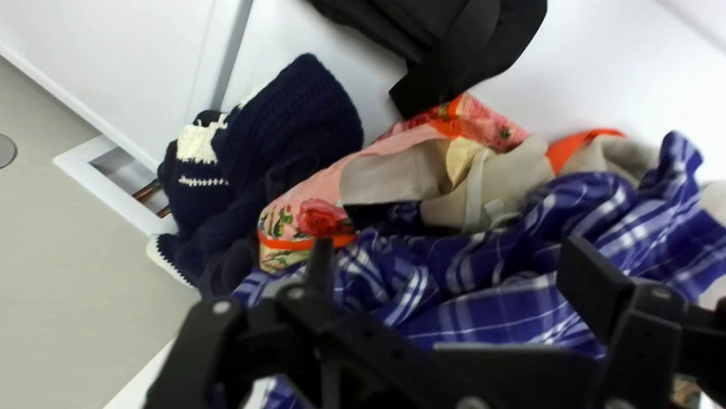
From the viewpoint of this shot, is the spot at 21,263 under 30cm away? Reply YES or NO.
NO.
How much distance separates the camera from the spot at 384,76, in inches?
It's 19.6in away.
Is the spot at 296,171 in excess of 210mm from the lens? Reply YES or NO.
YES.
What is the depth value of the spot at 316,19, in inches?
19.7in from the camera.
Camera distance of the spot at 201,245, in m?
It's about 0.530m away.
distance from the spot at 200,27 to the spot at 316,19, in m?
It comes to 0.175m.
